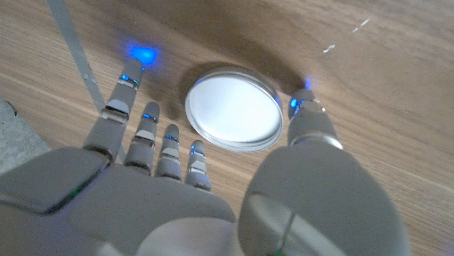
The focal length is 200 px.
Query: I need the width of the jar lid. Give it in m.
Result: 0.081
Query: Compute the depth of the jar lid in camera coordinates. Give it in m.
Result: 0.162
